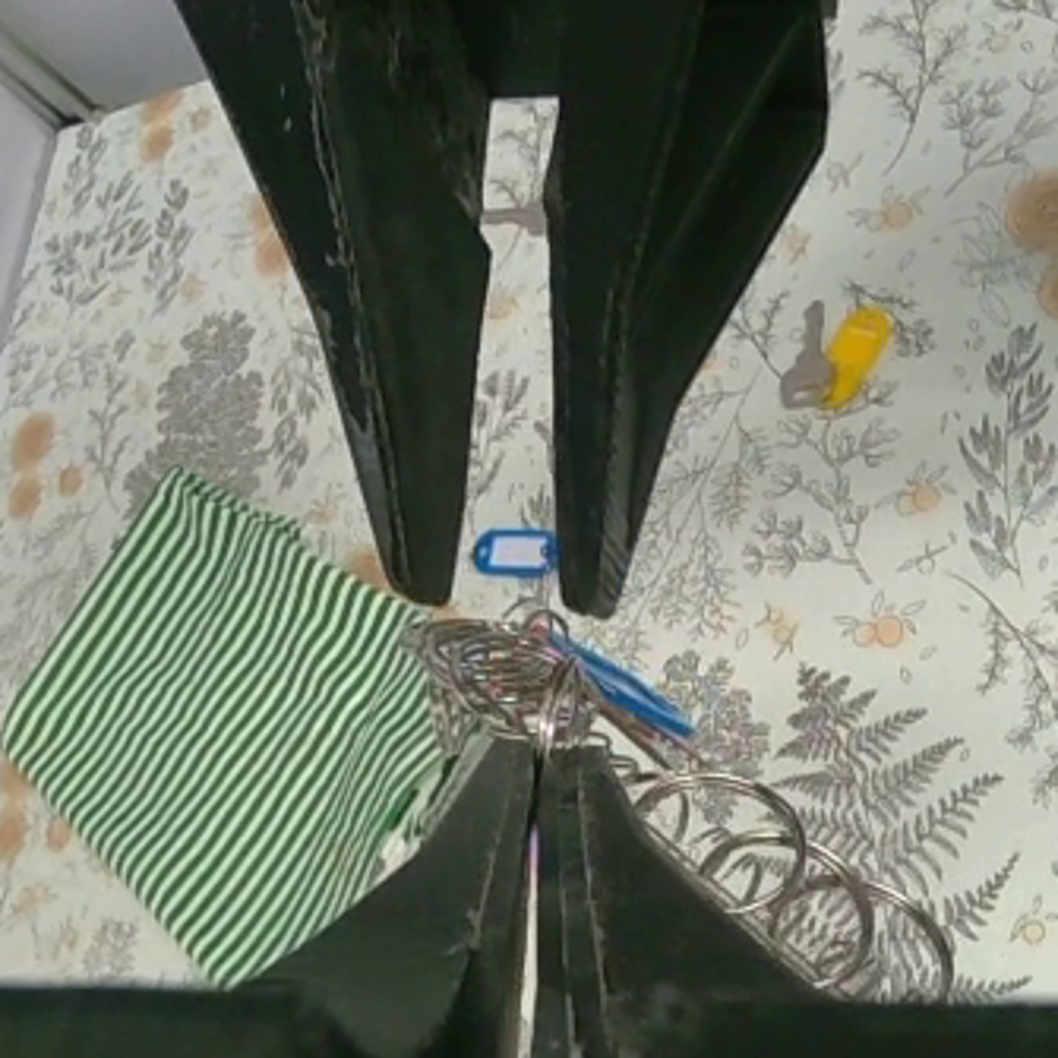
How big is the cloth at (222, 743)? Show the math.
Real size ≈ 19.1 cm
Edge pixels: (126, 883), (342, 572)
Apparent size = √((342 − 126)² + (883 − 572)²) = 379 px
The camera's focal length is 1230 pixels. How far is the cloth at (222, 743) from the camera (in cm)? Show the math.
Depth = focal length × real size ÷ apparent size = 1230 × 19.1 ÷ 379 = 62.0 cm
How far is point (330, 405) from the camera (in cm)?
66.8
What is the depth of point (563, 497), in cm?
15.0
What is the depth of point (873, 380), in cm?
52.7
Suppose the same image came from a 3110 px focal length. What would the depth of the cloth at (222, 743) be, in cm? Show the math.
Depth = focal length × real size ÷ apparent size = 3110 × 19.1 ÷ 379 = 156.7 cm
